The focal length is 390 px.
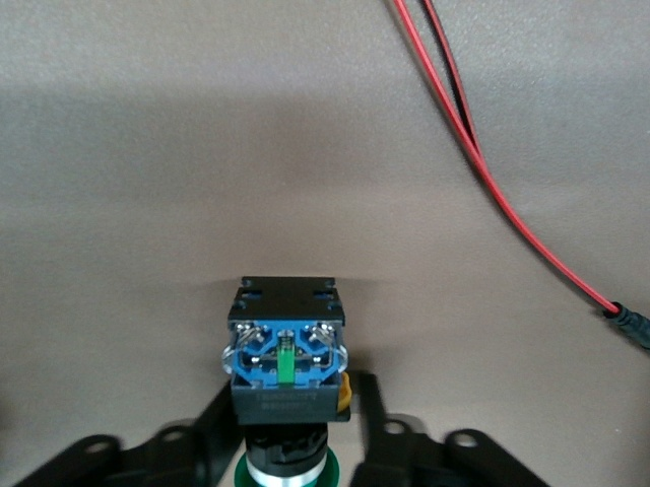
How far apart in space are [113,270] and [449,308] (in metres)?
0.120

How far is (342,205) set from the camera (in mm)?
130

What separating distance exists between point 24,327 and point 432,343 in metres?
0.148

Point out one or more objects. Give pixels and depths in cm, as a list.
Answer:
- green-capped button (287, 355): 11.8 cm

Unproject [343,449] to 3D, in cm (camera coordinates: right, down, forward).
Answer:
(0.7, 8.8, 17.0)

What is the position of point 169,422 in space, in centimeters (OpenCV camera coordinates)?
(-6.4, 7.1, 15.8)

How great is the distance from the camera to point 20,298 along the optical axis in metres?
0.134

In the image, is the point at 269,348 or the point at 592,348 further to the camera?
the point at 592,348

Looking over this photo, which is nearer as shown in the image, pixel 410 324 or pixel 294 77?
pixel 294 77

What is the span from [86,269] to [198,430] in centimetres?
6.5

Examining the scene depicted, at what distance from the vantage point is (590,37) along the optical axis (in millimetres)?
116

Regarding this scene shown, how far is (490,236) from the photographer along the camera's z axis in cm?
13.7

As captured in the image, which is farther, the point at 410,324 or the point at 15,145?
the point at 410,324

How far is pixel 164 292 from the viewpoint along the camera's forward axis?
137 mm

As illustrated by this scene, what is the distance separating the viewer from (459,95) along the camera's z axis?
118mm

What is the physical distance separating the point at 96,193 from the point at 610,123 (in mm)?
165

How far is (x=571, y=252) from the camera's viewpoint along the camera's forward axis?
142mm

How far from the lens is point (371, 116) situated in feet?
0.393
